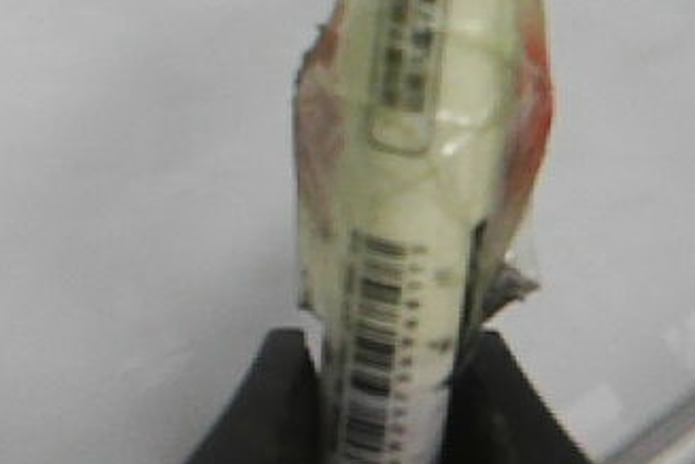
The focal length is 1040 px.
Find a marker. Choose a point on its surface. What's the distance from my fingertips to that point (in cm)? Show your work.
Where the fingertips would meet: pixel (382, 406), depth ≈ 11.6 cm
Marker: pixel (424, 77), depth ≈ 9.2 cm
Forward = object depth − fingertip depth = 9.2 − 11.6 = -2.4 cm
Right of the fingertips ≈ 0.4 cm
Down from the fingertips ≈ -3.6 cm
Total distance = √(forward² + right² + down²) = √((-2.4)² + 0.4² + (-3.6)²) = 4.3 cm
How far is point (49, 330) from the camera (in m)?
0.18
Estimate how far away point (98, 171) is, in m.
0.18
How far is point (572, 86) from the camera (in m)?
0.21
